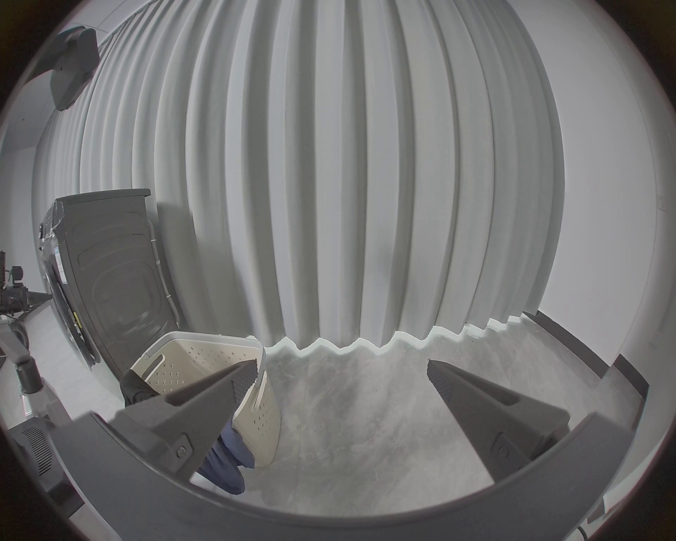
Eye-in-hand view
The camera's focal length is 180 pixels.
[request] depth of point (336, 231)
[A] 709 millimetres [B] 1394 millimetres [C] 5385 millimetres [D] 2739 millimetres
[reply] [A]
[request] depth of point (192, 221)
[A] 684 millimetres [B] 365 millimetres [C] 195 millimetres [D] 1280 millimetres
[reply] [A]
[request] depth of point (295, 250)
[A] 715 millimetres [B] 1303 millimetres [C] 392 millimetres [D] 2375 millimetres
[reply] [A]
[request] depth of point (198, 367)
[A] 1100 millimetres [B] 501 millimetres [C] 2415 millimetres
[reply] [B]
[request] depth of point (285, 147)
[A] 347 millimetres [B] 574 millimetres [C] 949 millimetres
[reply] [B]
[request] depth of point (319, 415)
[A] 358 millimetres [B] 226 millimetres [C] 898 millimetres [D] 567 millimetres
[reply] [D]
